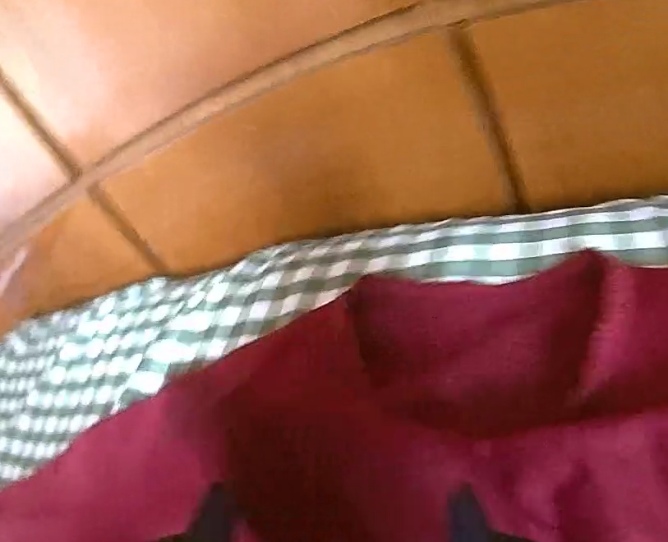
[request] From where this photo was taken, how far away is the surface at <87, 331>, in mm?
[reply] 469
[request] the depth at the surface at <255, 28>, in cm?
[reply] 35.9
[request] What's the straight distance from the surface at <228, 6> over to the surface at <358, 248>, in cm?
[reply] 21.7
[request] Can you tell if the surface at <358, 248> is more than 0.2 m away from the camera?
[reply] yes
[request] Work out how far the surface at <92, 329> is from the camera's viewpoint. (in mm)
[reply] 463
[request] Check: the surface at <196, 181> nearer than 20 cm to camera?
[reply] no
